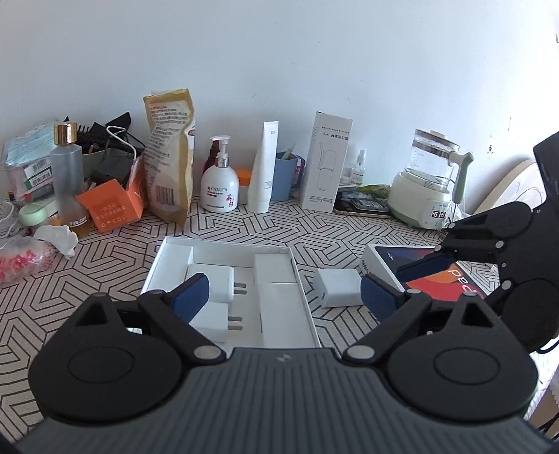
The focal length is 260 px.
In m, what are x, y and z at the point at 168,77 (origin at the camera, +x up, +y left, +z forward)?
(0.298, 0.246, 0.467)

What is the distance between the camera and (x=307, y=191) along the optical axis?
0.57 metres

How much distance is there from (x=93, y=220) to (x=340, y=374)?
1.414 feet

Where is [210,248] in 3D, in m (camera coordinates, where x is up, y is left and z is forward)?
(-0.044, 0.097, 0.337)

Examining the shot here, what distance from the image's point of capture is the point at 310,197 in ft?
1.88

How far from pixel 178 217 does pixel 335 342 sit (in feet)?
1.02

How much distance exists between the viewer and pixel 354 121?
0.64m

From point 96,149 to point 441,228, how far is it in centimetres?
80.0

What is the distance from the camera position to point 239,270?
13.68 inches

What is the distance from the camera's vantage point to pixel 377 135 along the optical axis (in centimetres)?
67.2

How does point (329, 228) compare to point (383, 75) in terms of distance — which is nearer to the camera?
point (329, 228)

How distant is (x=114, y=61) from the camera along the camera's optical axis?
1.329 feet

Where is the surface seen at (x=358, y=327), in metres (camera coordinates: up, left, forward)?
(-0.135, -0.092, 0.285)

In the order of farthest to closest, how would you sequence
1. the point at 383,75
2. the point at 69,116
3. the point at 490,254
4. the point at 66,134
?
the point at 383,75 > the point at 69,116 > the point at 66,134 > the point at 490,254

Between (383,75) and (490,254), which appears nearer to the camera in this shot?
(490,254)

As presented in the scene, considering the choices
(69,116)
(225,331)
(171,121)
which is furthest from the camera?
(69,116)

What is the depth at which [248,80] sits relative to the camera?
0.52 metres

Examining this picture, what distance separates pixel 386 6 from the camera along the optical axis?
49.7 centimetres

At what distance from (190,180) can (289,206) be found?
0.25m

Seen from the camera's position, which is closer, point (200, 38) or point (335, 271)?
point (335, 271)

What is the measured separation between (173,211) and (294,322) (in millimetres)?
278

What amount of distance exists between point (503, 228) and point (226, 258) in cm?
32.1

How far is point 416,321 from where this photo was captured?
7.6cm
